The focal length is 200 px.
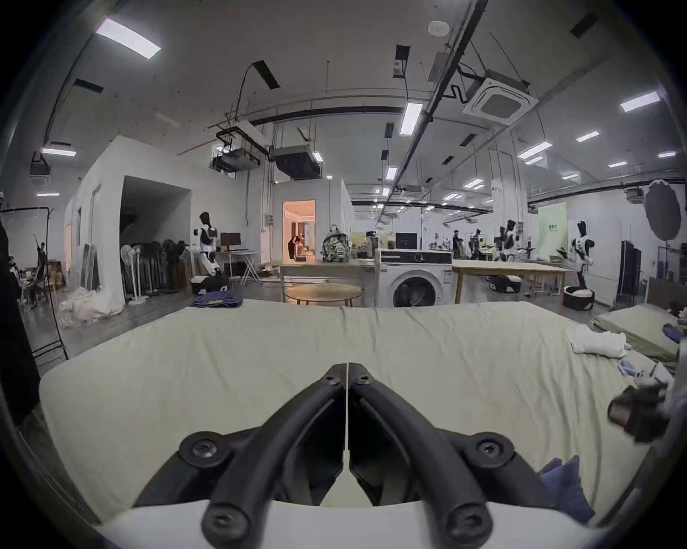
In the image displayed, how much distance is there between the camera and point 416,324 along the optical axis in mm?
774

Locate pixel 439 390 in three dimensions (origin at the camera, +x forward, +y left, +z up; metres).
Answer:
(0.384, -0.218, -0.264)

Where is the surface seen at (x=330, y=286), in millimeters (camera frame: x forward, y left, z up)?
(2142, 137, -120)

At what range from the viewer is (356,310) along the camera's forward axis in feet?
3.25

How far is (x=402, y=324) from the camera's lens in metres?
0.78

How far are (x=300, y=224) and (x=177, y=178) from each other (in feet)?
14.71

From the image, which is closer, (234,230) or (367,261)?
(367,261)

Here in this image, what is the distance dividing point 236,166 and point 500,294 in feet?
25.23

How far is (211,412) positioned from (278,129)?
751.1 centimetres

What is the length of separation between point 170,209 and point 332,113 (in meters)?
4.61

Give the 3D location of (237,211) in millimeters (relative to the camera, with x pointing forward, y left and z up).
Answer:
(5679, 3338, 1997)

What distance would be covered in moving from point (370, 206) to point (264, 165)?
15.501 feet

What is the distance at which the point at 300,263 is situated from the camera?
168.9cm

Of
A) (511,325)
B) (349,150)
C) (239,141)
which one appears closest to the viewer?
(511,325)

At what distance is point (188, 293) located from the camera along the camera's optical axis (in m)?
3.37

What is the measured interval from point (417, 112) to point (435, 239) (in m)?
5.66

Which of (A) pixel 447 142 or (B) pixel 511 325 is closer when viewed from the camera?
(B) pixel 511 325

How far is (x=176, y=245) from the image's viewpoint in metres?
3.42

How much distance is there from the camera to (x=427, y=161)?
789.7 centimetres

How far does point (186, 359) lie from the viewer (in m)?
0.43

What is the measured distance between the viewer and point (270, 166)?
5.93 metres

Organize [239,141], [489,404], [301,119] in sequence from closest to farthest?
[489,404], [239,141], [301,119]

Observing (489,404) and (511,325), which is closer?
(489,404)
